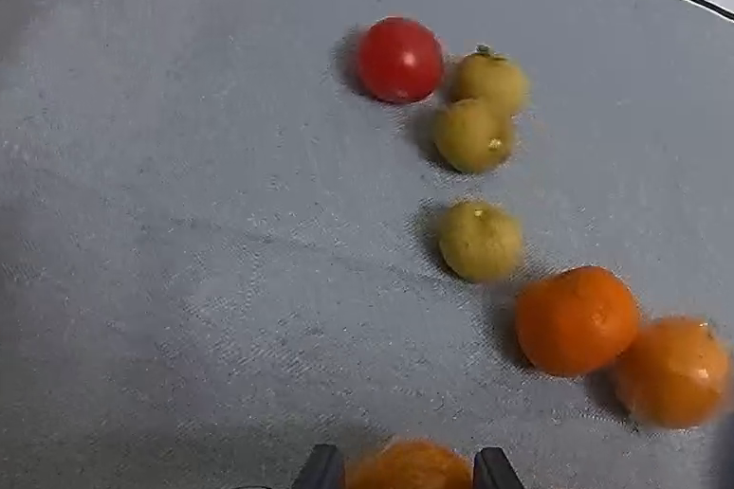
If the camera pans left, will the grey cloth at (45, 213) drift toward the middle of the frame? yes
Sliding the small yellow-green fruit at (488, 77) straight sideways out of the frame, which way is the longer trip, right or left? left
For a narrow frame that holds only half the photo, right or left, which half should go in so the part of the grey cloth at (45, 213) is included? left
